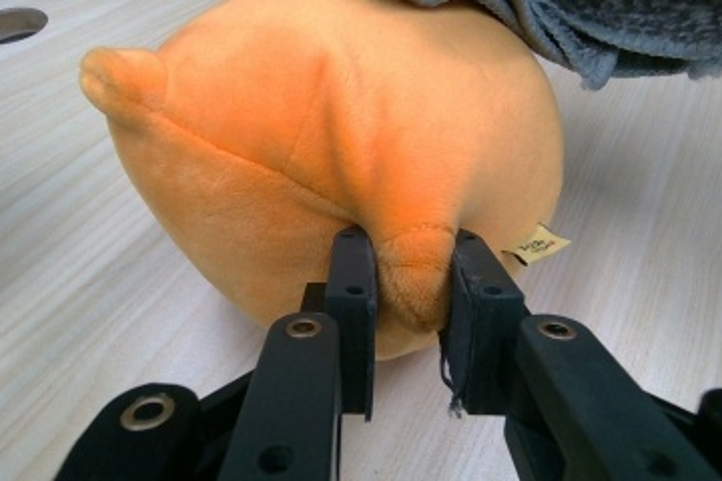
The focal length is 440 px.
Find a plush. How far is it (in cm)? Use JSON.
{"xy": [317, 115], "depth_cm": 8.7}
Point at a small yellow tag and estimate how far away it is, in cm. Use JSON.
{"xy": [546, 243], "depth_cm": 10.3}
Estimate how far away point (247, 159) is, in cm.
9.0
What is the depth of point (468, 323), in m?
0.07
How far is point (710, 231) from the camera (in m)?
0.21
